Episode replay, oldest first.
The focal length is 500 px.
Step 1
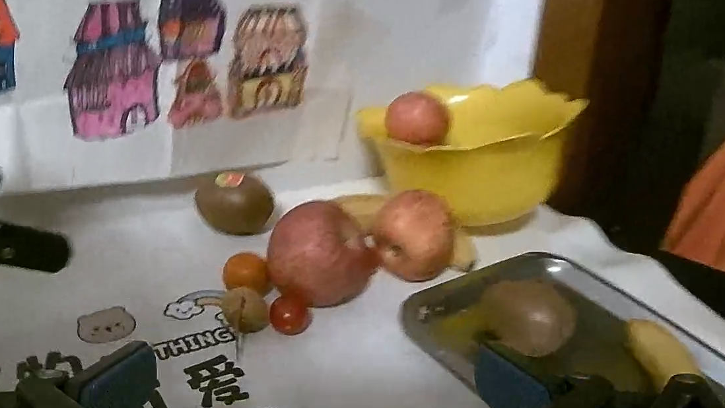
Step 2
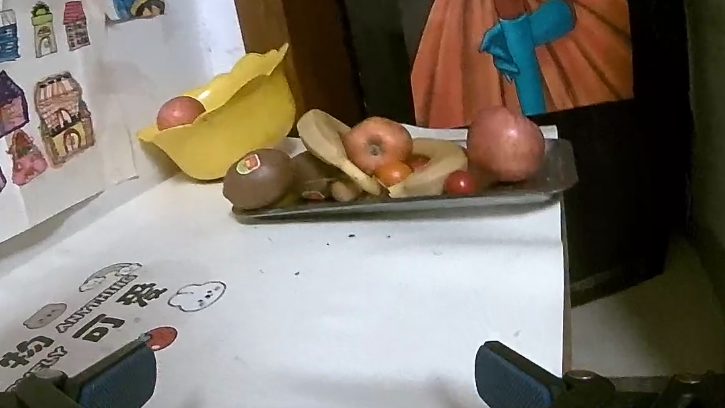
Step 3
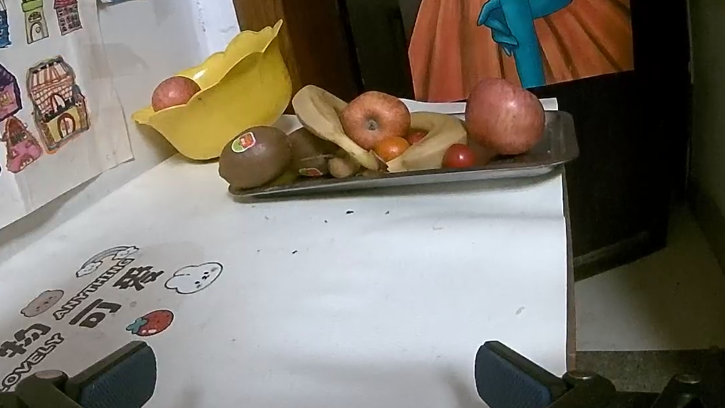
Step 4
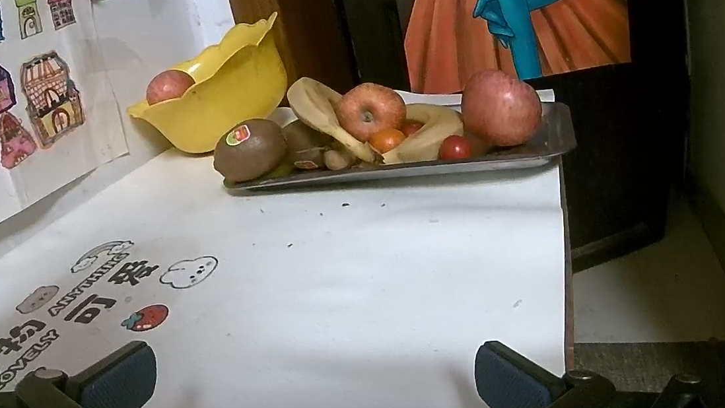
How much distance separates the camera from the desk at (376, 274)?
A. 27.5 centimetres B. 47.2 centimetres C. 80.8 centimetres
A
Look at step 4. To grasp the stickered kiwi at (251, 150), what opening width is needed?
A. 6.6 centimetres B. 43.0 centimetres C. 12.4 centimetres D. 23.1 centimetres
A
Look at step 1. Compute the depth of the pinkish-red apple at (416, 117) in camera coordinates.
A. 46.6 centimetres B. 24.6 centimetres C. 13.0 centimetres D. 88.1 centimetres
A
